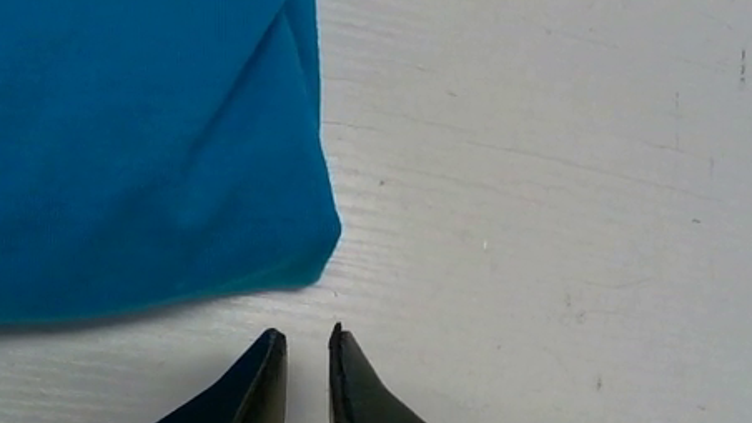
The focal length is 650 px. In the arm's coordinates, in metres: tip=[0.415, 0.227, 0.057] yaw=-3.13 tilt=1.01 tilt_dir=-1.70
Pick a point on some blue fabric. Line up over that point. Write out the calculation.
Blue fabric: pixel (62, 57)
Spot straight below the gripper: (282, 346)
Offset right in the image ≈ -0.058 m
Offset up in the image ≈ 0.068 m
Image right, in the arm's axes = (cos(yaw), sin(yaw)) = (cos(-3.13), sin(-3.13)) = (-1.000, -0.012)
Image up, in the arm's axes = (-sin(yaw), cos(yaw)) = (0.012, -1.000)
Move = offset right * image right + offset up * image up = -0.058 * (-1.000, -0.012) + 0.068 * (0.012, -1.000) = (0.059, -0.067) m
Goal = tip + move = (0.415, 0.227) + (0.059, -0.067) = (0.474, 0.160) m
Length of the move = sqrt(0.059^2 + (-0.067)^2) = 0.089 m
Lined up to begin with (within 0.02 m)? 0.089 >= 0.02, so no
